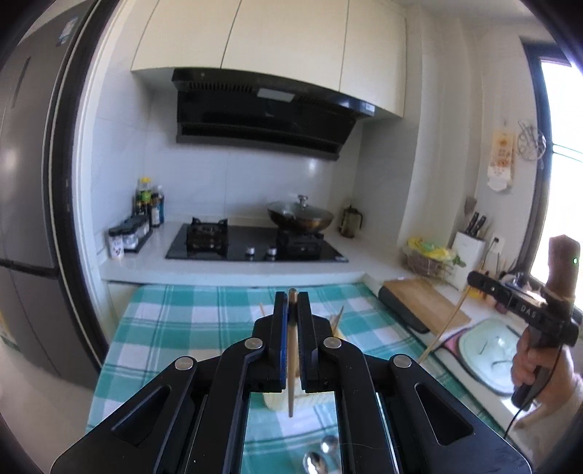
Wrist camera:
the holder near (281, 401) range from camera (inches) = 13
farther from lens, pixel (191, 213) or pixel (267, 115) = pixel (191, 213)
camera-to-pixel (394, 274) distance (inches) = 36
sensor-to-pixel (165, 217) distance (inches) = 45
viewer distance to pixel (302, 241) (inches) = 41
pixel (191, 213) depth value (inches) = 46
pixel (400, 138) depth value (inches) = 38
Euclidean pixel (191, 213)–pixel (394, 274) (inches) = 43
